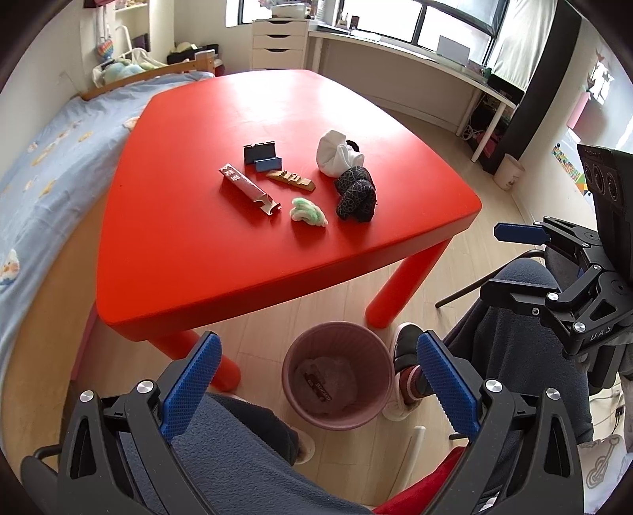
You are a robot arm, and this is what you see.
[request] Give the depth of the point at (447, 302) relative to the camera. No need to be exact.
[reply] about 71cm
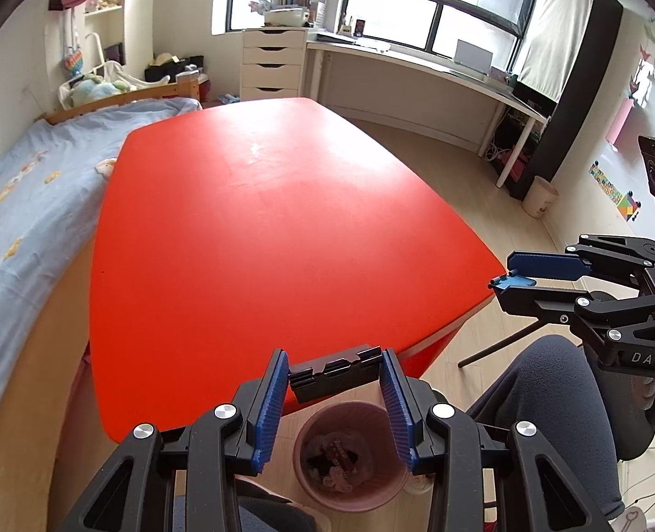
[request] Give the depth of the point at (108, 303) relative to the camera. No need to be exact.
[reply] about 24cm
